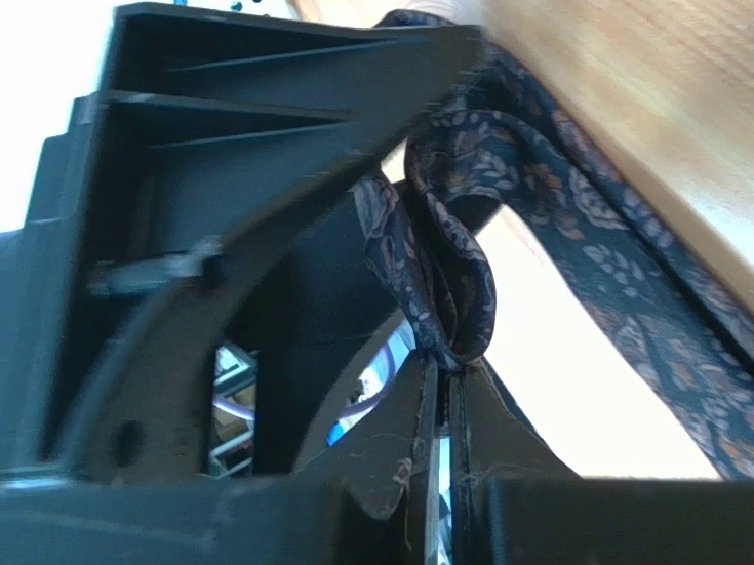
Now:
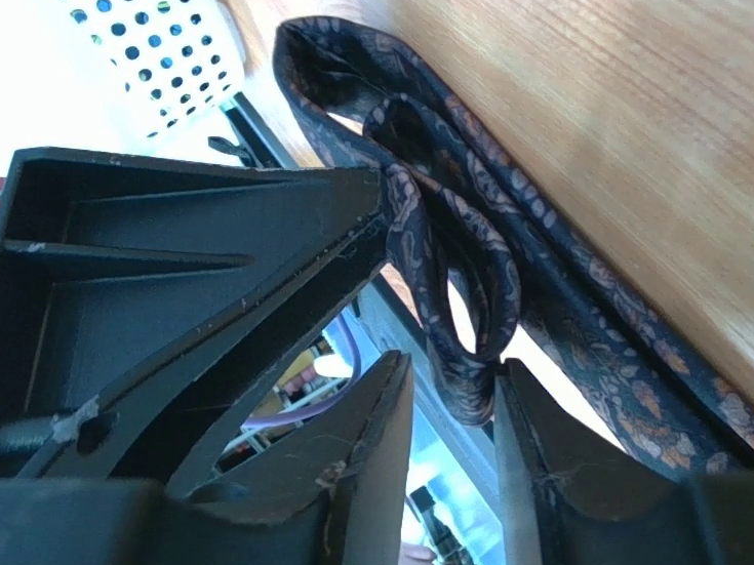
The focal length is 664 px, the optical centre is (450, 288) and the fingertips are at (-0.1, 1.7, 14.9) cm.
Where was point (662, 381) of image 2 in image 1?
out of view
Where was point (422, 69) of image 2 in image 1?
[526, 80]
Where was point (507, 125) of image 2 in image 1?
[622, 144]
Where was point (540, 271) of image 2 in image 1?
[649, 289]
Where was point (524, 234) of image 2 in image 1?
[635, 251]
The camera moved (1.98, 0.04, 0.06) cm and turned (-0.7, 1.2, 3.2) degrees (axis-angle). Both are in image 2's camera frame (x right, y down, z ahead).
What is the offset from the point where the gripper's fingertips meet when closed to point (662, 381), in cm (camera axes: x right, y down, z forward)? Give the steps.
Same point in image 1: out of view, so can't triangulate
Depth by eye ≈ 13.0 cm
Right of the camera = (x − centre x) × depth ÷ focal length = (662 − 450) × 13.0 ÷ 664 = 4.2 cm
Down from the camera = (y − centre y) × depth ÷ focal length = (381 − 288) × 13.0 ÷ 664 = 1.8 cm
From the fingertips = (right, down, depth) − fingertips = (4.2, 1.8, 13.0) − (-0.1, 1.7, 14.9) = (4.3, 0.1, -1.9) cm
Would the fingertips close on that exact spot? maybe
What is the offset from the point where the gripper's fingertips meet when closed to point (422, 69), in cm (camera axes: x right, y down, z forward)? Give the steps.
Same point in image 1: (526, 80)
Lens distortion: small
Without the rotation = (526, 80) rotated by (0.7, -1.2, -3.2) degrees = (500, 68)
Parallax in x = 500 − 422 = 78 px
Pixels from centre = 500 − 450 = 50 px
Depth = (focal length × move right − pixels from centre × move ahead) ÷ parallax = (664 × 1.98 − 50 × 0.06) ÷ 78 = (1314.72 − 3) ÷ 78 = 1311.72 ÷ 78 = 16.8 cm
Right of the camera = (x − centre x) × depth ÷ focal length = (422 − 450) × 16.8 ÷ 664 = -0.7 cm
Down from the camera = (y − centre y) × depth ÷ focal length = (69 − 288) × 16.8 ÷ 664 = -5.5 cm
From the fingertips = (right, down, depth) − fingertips = (-0.7, -5.5, 16.8) − (-0.1, 1.7, 14.9) = (-0.6, -7.2, 1.9) cm
Would the fingertips close on that exact spot? no
